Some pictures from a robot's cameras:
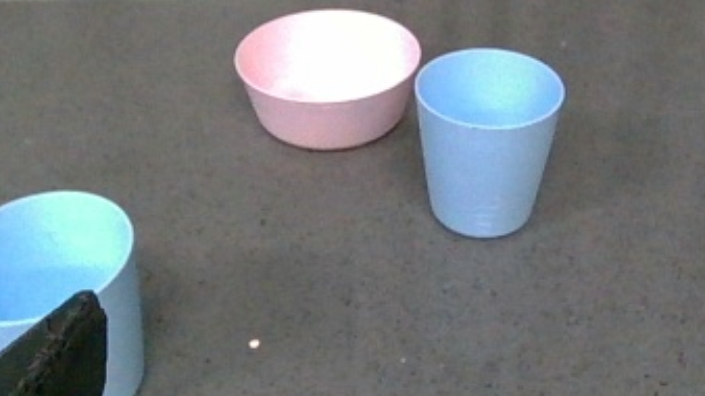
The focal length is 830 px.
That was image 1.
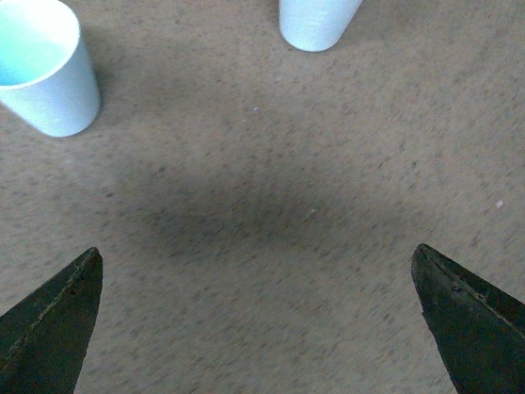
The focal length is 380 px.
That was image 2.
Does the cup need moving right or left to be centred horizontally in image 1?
Left
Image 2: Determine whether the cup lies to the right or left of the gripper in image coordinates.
Left
